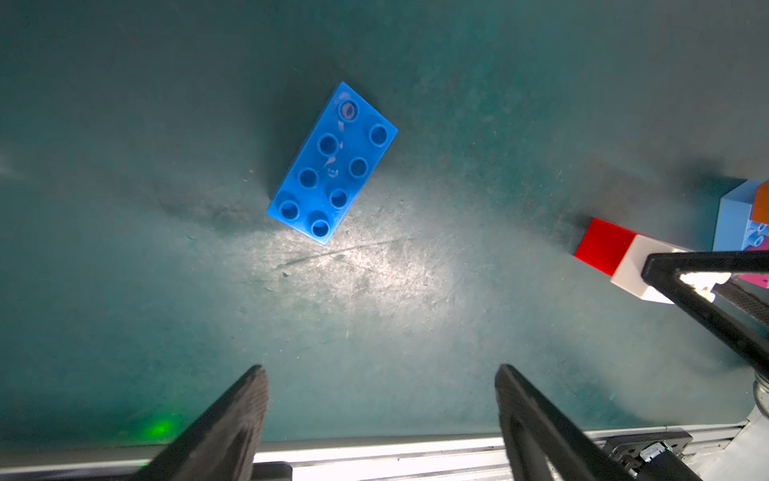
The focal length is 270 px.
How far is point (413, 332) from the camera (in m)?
0.192
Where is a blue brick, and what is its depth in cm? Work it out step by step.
Position in the image: (351, 137)
Opposite edges: (294, 228), (370, 105)
Span in the image = √((370 − 294)² + (228 − 105)²) = 145 px
Physical span ≈ 6.1 cm
Depth = focal length × physical span ÷ span in the image = 270 × 6.1 ÷ 145 = 11.4 cm
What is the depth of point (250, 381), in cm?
8.4
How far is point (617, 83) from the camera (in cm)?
16.3
